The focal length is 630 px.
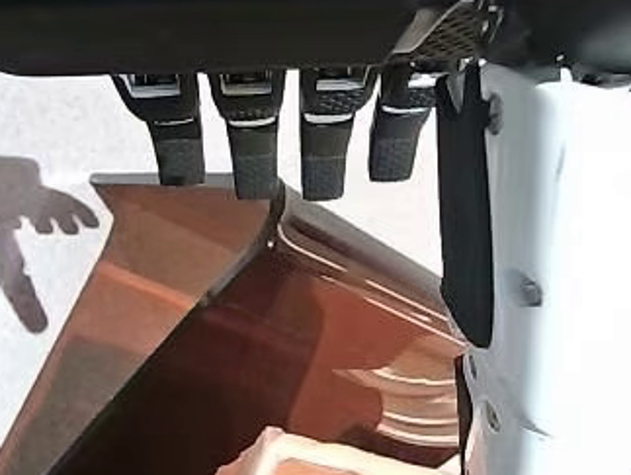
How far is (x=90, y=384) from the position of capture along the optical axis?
58.3 centimetres

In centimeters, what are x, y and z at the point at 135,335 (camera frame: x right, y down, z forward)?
(-17.8, 9.7, 61.4)

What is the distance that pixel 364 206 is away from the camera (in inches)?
31.50

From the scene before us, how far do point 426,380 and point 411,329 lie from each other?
11.6 centimetres

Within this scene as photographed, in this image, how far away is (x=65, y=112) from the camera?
587mm

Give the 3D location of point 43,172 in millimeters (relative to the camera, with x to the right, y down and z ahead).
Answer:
(-252, -59, 571)

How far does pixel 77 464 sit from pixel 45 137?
325 millimetres

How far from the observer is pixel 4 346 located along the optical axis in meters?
0.539

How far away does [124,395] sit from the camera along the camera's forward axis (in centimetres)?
34.5

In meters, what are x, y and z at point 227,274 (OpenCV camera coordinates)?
(-0.042, 0.018, 0.297)

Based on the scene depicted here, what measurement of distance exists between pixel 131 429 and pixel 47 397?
0.795 ft

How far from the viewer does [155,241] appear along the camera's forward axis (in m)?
0.634

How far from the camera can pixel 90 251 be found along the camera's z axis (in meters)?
0.594

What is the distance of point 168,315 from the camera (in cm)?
63.7

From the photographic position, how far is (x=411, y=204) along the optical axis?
2.791ft
